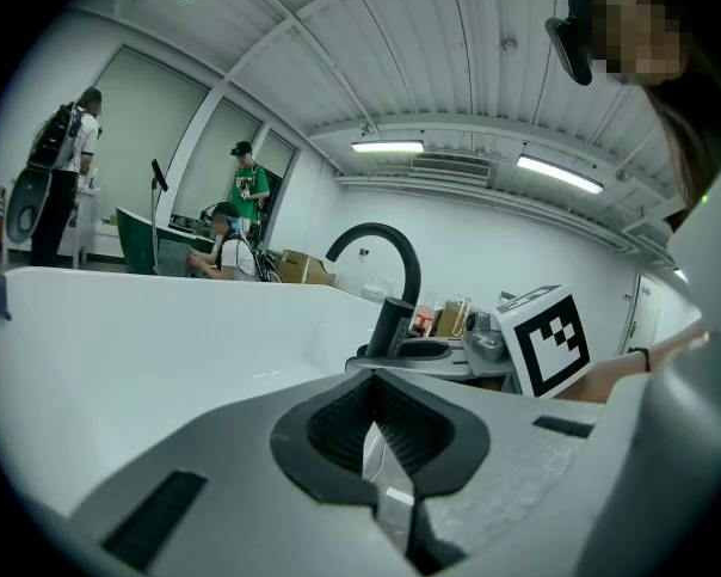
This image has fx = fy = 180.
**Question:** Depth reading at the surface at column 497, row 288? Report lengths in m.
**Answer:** around 2.80 meters

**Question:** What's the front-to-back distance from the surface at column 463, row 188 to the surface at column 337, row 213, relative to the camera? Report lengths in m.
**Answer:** around 1.70 meters

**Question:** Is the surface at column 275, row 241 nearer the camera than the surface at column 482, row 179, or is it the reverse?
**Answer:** the surface at column 482, row 179

